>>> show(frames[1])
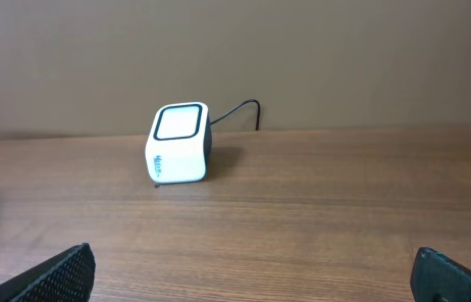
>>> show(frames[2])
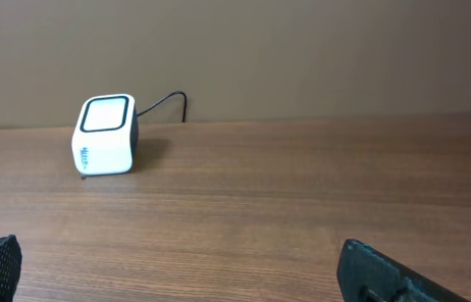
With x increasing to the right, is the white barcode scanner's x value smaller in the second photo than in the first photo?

yes

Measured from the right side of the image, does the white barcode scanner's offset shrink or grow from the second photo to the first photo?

shrink

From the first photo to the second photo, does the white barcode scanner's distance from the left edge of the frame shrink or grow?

shrink

